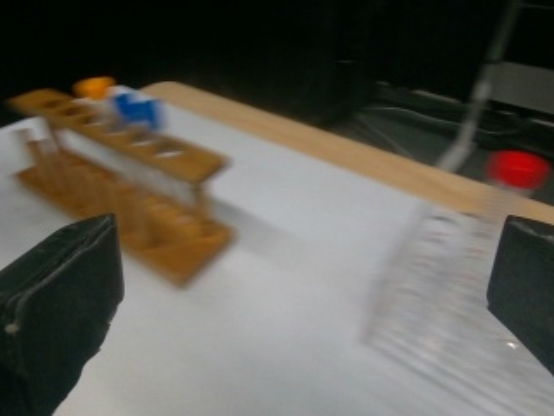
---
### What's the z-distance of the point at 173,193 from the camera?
0.363 metres.

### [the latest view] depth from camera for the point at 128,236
0.311 metres.

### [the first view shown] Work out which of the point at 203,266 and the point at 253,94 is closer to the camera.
The point at 203,266.

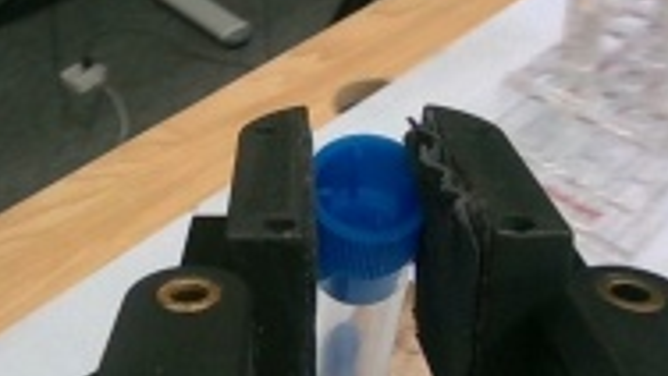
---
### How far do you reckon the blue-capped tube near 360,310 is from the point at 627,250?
0.298 metres.

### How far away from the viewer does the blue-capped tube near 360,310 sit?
0.108 metres.

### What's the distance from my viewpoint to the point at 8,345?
0.346 metres.

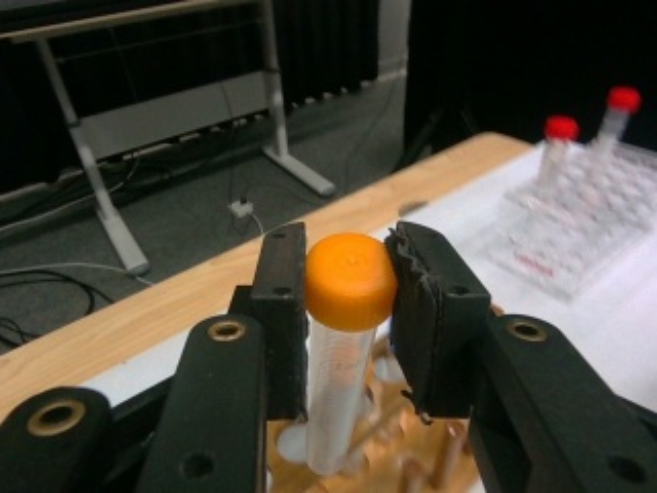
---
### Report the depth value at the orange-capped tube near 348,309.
0.084 metres.

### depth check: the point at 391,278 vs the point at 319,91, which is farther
The point at 319,91.

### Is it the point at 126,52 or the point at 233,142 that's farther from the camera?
The point at 233,142.

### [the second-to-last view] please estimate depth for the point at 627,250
0.374 metres.

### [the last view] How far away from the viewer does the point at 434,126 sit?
1.578 metres.

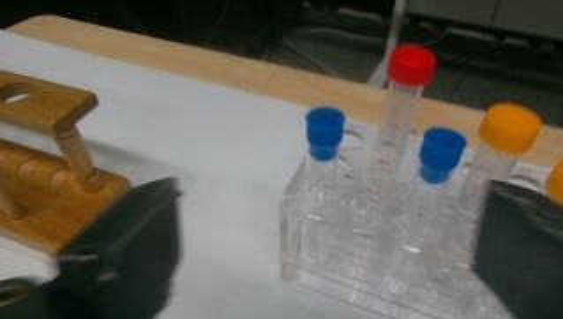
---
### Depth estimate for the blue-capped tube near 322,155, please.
0.165 metres.

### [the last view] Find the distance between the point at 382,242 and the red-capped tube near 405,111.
0.067 metres.

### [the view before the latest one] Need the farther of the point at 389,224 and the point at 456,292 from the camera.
The point at 389,224.

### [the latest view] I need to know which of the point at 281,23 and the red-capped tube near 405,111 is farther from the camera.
The point at 281,23.

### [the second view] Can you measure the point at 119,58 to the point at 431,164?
1.646 metres.

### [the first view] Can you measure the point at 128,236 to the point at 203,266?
0.071 metres.

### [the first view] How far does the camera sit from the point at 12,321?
0.054 metres.

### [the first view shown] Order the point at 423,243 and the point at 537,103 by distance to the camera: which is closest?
The point at 423,243.

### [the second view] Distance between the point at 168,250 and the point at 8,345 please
0.086 metres.

